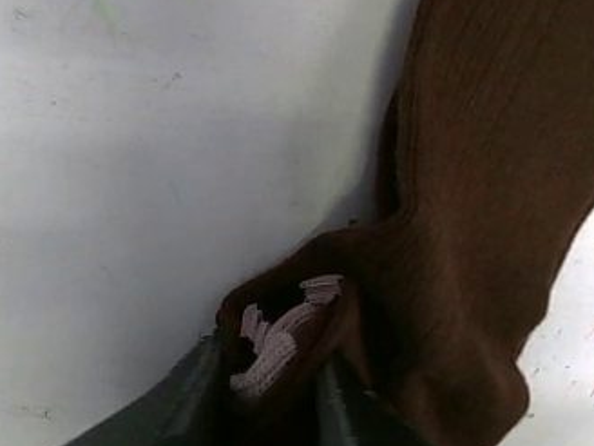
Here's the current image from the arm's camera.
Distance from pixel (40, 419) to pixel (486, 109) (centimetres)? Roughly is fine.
11cm

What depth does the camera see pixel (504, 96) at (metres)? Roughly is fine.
0.15m

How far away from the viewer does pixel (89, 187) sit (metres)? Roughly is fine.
0.13m

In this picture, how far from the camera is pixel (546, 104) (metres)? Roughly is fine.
0.16m

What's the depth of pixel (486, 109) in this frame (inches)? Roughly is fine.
6in

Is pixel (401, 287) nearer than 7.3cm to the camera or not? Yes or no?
no

